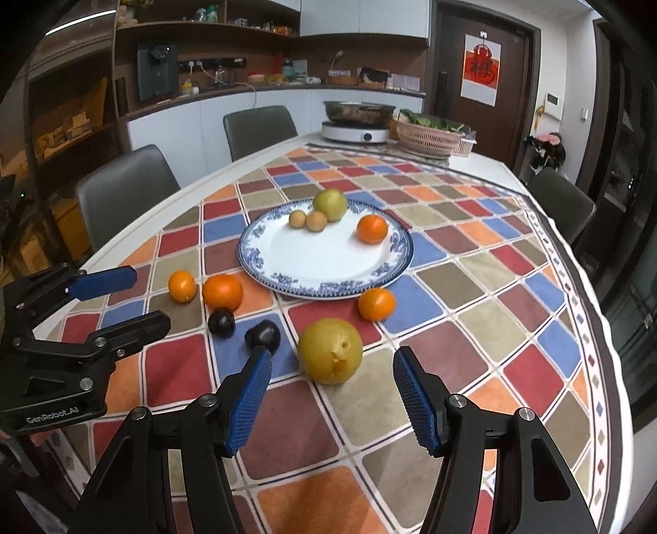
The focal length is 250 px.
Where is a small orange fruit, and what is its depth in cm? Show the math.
Pixel: (377, 303)
Edges: (358, 313), (394, 296)
Apparent size = √((394 − 358)² + (313 − 296)²) = 40 px
Actual size ≈ 3.6 cm
Depth = focal length × actual size ÷ apparent size = 250 × 3.6 ÷ 40 = 22.5 cm
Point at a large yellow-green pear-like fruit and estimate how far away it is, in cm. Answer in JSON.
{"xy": [331, 351], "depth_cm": 16.3}
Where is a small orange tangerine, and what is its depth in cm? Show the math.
Pixel: (372, 229)
Edges: (355, 230), (388, 230)
Apparent size = 388 − 355 = 33 px
Actual size ≈ 4.1 cm
Depth = focal length × actual size ÷ apparent size = 250 × 4.1 ÷ 33 = 31.1 cm
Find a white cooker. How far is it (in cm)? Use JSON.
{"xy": [355, 123], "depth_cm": 73.4}
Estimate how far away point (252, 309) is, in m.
0.244
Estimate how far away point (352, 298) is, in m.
0.257
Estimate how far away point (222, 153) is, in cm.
111.9
